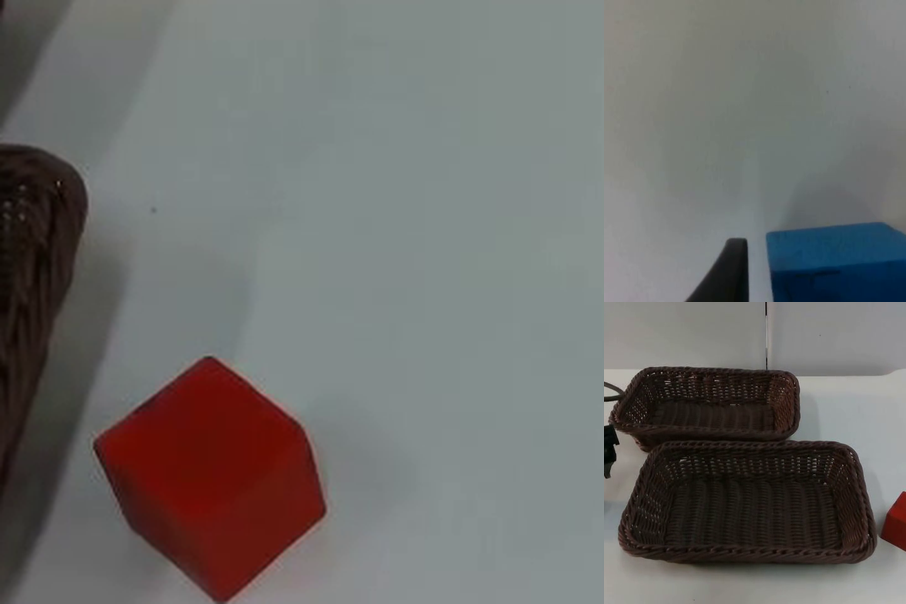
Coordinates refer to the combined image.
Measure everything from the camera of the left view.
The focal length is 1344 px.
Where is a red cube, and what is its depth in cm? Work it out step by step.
Pixel: (213, 476)
Edges: (149, 401), (282, 552)
Size in the image = √((282 − 149)² + (552 − 401)²) = 201 px
Actual size ≈ 6.6 cm
Distance = focal length × actual size / size in the image = 1344 × 6.6 / 201 = 44.1 cm
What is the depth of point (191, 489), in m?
0.409
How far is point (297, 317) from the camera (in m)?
0.519
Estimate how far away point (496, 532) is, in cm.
45.2
